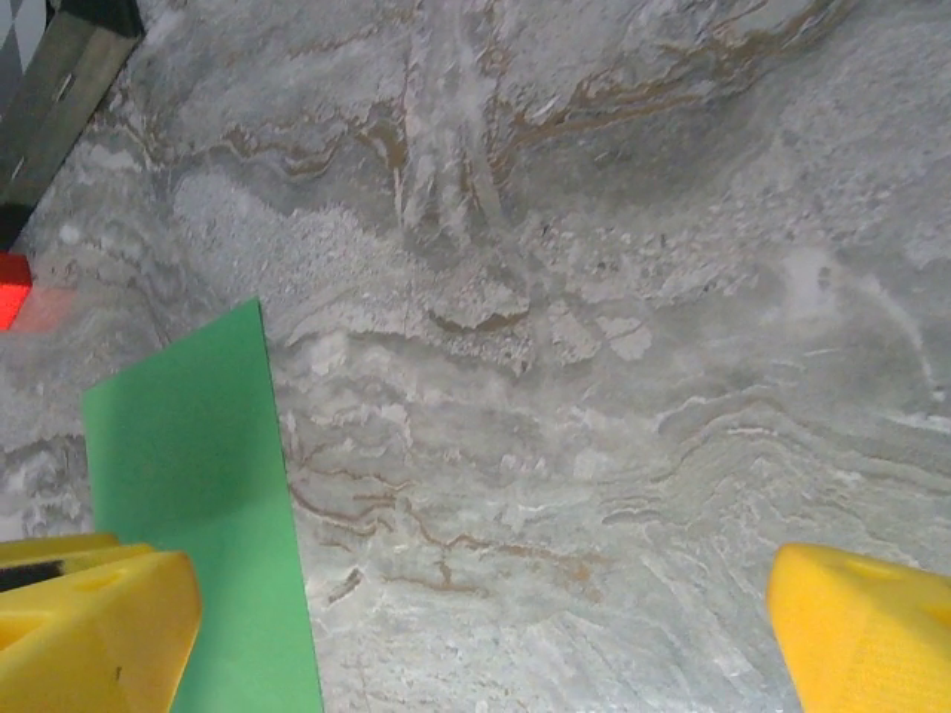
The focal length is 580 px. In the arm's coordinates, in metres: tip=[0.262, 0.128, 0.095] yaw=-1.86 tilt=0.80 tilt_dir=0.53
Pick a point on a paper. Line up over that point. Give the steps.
Paper: at (193, 474)
Spot straight below the gripper: (659, 501)
Offset right in the picture ≈ -0.236 m
Offset up in the picture ≈ -0.007 m (measured in the arm's xy plane; from this camera angle, the point appears above the landing spot)
Picture right, in the arm's axes = (cos(yaw), sin(yaw)) = (cos(-1.86), sin(-1.86)) = (-0.285, -0.958)
Picture up, in the arm's axes = (-sin(yaw), cos(yaw)) = (0.958, -0.285)
Move = offset right * picture right + offset up * picture up = -0.236 * (-0.285, -0.958) + (-0.007) * (0.958, -0.285) = (0.061, 0.228) m
New position = tip + move = (0.262, 0.128) + (0.061, 0.228) = (0.323, 0.356) m
Distance to move = sqrt(0.061^2 + 0.228^2) = 0.236 m
Already lined up (within 0.02 m)? 0.236 >= 0.02, so no
